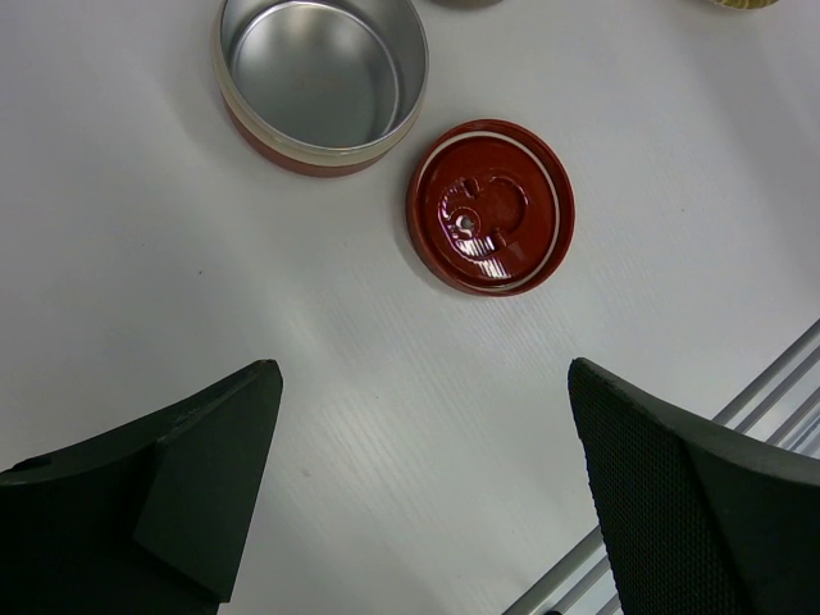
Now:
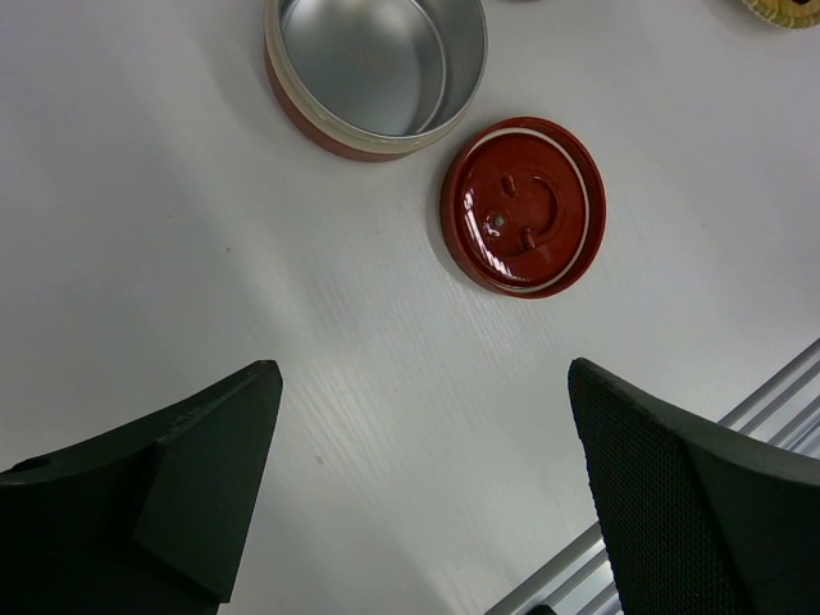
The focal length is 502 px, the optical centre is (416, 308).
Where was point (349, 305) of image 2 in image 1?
[323, 318]
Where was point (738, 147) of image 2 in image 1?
[710, 129]
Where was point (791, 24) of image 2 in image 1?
[746, 6]
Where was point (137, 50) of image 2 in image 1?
[102, 96]
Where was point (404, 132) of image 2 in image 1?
[361, 142]
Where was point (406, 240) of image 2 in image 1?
[375, 249]
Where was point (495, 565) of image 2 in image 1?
[498, 572]
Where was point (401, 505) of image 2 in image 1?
[394, 514]
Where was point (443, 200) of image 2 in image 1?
[408, 208]
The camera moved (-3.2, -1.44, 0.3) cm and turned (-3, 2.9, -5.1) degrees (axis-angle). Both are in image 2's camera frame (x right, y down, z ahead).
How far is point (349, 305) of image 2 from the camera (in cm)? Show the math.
In image 1: (323, 318)
Lens distortion: small
Corrected for the turn = (323, 318) rotated by (3, -2.9, 5.1) degrees = (297, 282)
Parallax in x = 297 - 349 = -52 px
Pixels from centre = 297 - 416 = -119 px
Depth = (focal length × move right - pixels from centre × move ahead) / parallax = (502 × (-3.2) - (-119) × 0.3) / (-52) = (-1606.4 - (-35.7)) / (-52) = -1570.7 / (-52) = 30.2 cm
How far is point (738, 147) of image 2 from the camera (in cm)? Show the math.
In image 1: (710, 129)
Lens distortion: small
Corrected for the turn = (710, 129) rotated by (3, -2.9, 5.1) degrees = (697, 130)
Parallax in x = 697 - 738 = -41 px
Pixels from centre = 697 - 416 = 281 px
Depth = (focal length × move right - pixels from centre × move ahead) / parallax = (502 × (-3.2) - 281 × 0.3) / (-41) = (-1606.4 - 84.3) / (-41) = -1690.7 / (-41) = 41.2 cm
